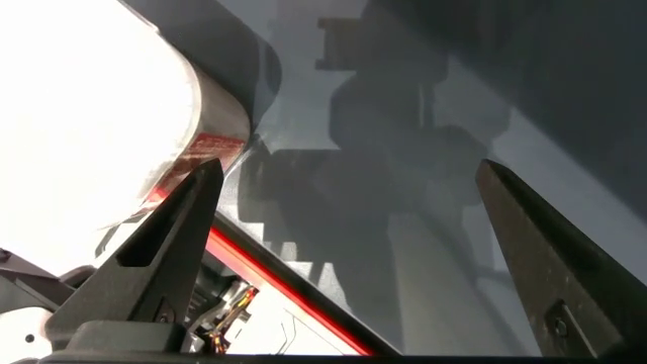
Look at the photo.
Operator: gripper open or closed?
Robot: Open, fingers wide apart
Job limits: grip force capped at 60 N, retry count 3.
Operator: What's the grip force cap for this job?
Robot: 60 N
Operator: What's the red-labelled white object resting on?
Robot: It's on the grey surface, close to the red-trimmed edge.
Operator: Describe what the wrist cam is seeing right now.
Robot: Two dark gripper fingers reach in from the lower left and lower right over a plain grey surface with shadows across it. A bright, overexposed white object with a red label on its side is at the upper left. A red strip runs along the edge of the surface, with some wires and other clutter beyond it at the bottom.
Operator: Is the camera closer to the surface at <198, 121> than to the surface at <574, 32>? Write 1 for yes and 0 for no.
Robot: 1
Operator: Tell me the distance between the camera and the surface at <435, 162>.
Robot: approx. 16.5 centimeters
